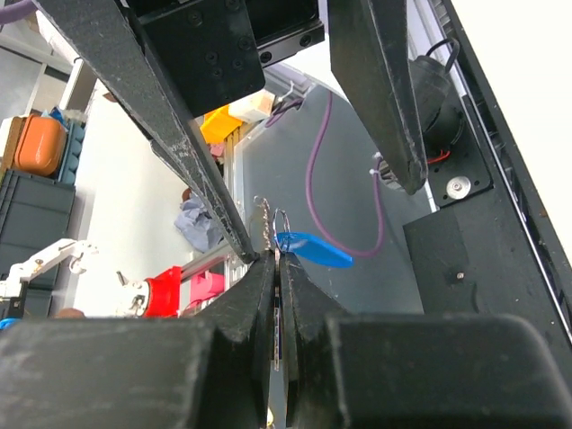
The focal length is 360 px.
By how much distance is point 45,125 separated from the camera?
80.29 inches

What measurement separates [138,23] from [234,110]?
74.6 cm

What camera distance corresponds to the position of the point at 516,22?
436mm

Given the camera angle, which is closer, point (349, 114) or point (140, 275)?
point (349, 114)

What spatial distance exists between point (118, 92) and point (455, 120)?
0.429 m

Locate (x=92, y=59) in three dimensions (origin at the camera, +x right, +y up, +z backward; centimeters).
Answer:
(-5.6, 4.5, -10.1)

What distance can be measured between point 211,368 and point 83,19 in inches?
4.11

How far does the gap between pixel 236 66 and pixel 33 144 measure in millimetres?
2319

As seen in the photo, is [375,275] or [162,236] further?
[162,236]

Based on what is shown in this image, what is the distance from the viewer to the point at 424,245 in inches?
17.95

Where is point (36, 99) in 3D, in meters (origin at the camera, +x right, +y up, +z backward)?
(-1.713, 0.791, -2.390)

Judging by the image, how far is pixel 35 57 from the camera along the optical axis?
2390mm

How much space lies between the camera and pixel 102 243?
6.907ft

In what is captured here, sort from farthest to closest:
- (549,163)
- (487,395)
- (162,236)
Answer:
1. (162,236)
2. (549,163)
3. (487,395)

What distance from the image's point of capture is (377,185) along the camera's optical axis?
1.765ft

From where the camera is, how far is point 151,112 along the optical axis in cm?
10.8

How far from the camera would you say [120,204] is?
2257 millimetres

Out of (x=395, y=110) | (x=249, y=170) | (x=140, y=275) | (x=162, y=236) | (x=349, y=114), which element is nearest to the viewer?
(x=395, y=110)

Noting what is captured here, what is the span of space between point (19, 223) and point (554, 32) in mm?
2196

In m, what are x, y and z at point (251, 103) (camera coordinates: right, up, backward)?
(-0.077, 0.247, -0.789)

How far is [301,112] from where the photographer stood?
29.17 inches

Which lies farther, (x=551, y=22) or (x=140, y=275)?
(x=140, y=275)

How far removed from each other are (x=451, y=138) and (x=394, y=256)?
17.1 centimetres
